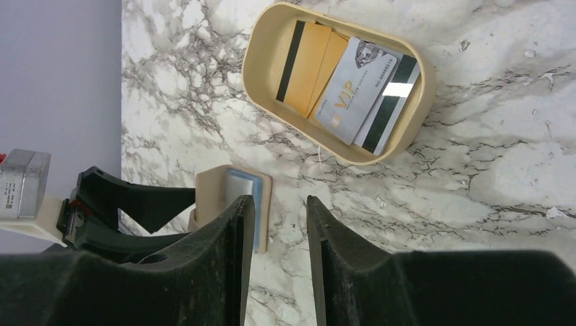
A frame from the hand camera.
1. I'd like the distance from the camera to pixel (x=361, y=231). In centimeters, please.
29.3
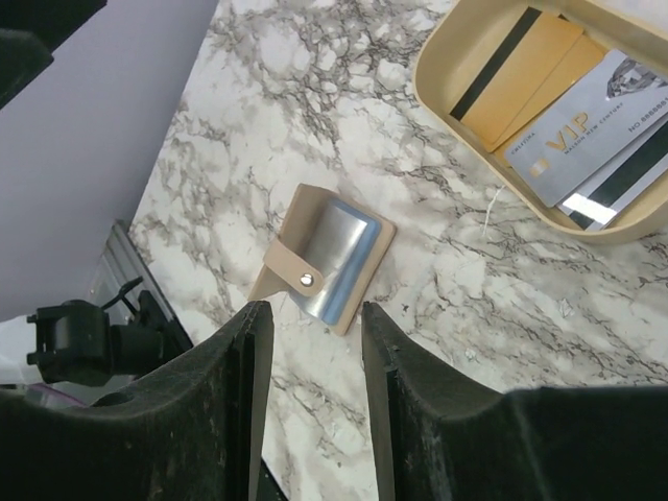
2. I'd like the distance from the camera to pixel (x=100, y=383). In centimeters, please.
51.7
